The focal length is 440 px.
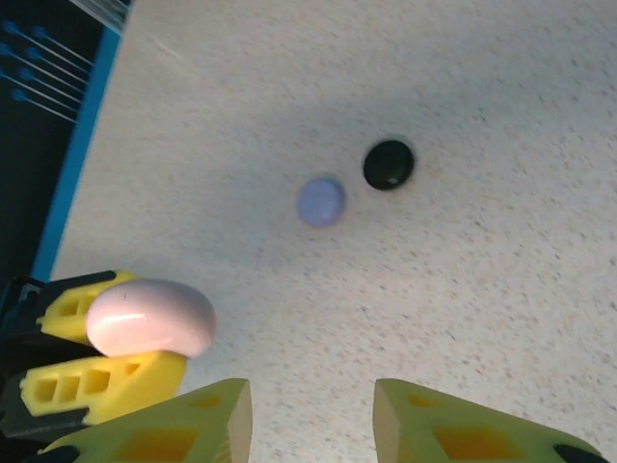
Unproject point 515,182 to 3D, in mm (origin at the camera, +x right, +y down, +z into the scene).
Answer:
(170, -40, 363)

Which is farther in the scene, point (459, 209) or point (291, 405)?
point (291, 405)

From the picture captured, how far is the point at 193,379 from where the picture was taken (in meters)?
0.483

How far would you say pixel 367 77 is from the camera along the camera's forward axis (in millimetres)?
466

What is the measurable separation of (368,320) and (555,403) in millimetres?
154

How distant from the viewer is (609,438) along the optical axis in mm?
291

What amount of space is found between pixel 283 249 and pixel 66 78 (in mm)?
558

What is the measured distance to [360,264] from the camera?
0.415 meters

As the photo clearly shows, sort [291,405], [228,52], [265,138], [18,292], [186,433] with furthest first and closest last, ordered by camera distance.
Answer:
[228,52]
[265,138]
[291,405]
[18,292]
[186,433]

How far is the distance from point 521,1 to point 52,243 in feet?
2.361

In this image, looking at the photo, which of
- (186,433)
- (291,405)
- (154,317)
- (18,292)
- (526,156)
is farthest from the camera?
(291,405)

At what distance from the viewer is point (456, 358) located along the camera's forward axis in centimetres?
35.1

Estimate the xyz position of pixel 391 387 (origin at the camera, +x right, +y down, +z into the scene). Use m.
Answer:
(0.016, 0.029, 0.083)

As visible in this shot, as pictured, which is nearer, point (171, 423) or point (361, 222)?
point (171, 423)

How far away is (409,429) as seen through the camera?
0.068 meters

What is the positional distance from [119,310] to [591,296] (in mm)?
315

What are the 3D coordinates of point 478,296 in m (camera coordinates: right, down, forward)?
(0.137, 0.052, 0.356)

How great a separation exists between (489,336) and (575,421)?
0.254 feet

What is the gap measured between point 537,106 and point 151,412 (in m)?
0.391

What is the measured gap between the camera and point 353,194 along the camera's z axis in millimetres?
438

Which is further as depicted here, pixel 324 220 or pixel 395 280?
pixel 324 220

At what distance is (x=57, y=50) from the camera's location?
73.6 cm

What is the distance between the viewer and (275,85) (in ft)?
1.745
